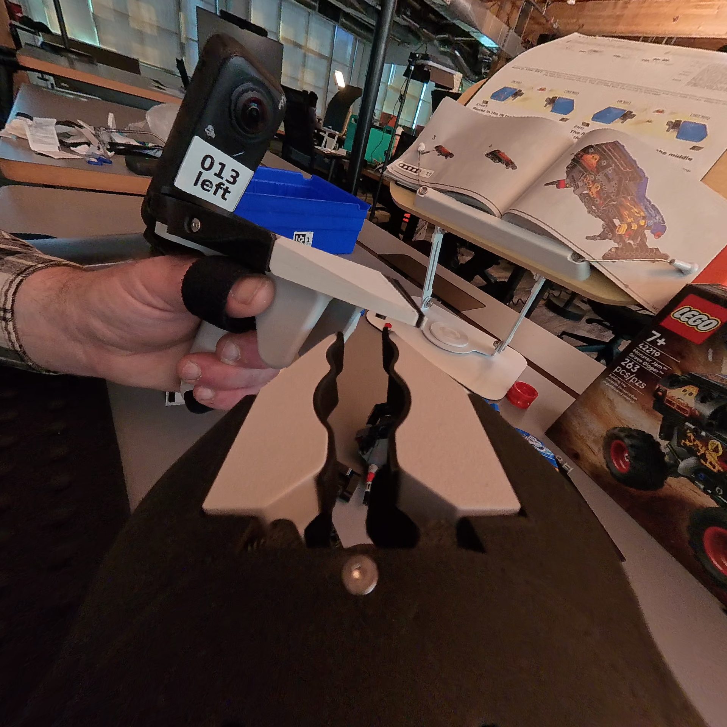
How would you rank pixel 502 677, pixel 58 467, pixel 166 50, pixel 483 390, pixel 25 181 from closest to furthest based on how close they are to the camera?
1. pixel 502 677
2. pixel 58 467
3. pixel 483 390
4. pixel 25 181
5. pixel 166 50

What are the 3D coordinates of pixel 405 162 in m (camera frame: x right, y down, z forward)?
(0.057, -0.272, 0.412)

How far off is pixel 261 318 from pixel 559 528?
133 mm

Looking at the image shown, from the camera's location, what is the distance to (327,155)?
2434 mm

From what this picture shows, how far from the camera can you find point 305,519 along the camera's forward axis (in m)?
0.073

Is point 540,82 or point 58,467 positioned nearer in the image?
point 58,467

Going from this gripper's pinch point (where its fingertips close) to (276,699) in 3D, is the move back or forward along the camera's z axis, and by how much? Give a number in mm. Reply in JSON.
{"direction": "back", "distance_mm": 115}

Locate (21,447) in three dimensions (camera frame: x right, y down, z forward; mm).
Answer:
(-208, 51, 185)

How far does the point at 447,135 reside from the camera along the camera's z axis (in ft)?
1.314

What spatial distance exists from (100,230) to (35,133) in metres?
0.309

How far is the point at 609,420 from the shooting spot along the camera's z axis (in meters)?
0.296

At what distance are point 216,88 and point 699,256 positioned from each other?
39.8 centimetres

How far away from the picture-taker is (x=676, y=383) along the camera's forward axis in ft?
0.828

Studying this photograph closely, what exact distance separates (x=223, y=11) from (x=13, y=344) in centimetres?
749.9

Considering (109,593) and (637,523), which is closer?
(109,593)

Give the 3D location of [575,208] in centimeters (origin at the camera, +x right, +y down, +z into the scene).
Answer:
(20.2, -14.8, 29.1)

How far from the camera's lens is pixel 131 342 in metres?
0.170

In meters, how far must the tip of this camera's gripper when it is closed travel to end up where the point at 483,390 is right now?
0.280

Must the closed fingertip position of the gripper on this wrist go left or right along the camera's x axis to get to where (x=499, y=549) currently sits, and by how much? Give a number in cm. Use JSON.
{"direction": "right", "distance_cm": 2.5}

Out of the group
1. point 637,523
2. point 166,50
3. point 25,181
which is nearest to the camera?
point 637,523

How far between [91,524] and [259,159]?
0.763ft

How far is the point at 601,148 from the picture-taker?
0.299 metres

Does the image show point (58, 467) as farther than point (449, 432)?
Yes

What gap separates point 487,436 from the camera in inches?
3.15

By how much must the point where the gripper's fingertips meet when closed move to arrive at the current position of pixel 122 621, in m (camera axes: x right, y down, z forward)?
(-0.038, 0.055, -0.105)

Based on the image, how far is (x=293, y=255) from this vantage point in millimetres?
123

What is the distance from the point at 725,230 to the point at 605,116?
18.1 cm
